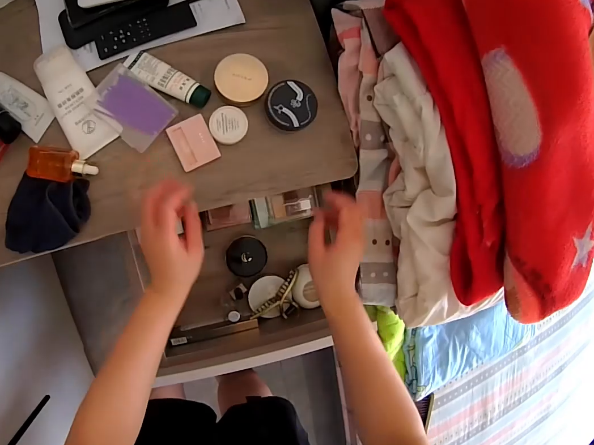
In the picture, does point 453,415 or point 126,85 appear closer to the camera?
point 126,85

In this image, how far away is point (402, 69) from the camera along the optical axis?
1.192ft

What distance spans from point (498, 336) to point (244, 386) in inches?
26.16

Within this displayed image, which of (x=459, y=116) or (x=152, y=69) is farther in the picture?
(x=152, y=69)

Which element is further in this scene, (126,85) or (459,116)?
(126,85)

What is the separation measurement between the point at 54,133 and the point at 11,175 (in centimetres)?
9.5

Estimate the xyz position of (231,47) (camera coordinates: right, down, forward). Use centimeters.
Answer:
(-8.4, -25.0, 44.7)

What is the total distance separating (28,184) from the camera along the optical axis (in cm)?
37.1

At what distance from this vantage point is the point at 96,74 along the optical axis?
39.6cm

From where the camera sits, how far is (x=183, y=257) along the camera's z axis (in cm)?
36.7

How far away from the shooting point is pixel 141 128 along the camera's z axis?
415 mm

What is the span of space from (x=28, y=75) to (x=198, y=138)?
290 mm

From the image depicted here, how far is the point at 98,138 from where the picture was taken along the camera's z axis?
0.402 meters

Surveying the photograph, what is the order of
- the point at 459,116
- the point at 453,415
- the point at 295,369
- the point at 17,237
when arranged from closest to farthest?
the point at 459,116
the point at 17,237
the point at 453,415
the point at 295,369

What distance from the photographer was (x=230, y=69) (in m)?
0.416

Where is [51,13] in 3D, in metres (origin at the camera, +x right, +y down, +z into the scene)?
(-0.349, -0.332, 0.361)

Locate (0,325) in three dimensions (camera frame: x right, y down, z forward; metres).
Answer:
(-0.709, 0.250, 0.591)

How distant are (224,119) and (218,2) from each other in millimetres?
192

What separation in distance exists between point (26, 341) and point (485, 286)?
39.60 inches

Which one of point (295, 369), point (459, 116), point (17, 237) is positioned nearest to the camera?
point (459, 116)

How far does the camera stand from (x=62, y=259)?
1.101 metres

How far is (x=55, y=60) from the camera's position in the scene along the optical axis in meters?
0.358

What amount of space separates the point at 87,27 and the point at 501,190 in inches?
23.04
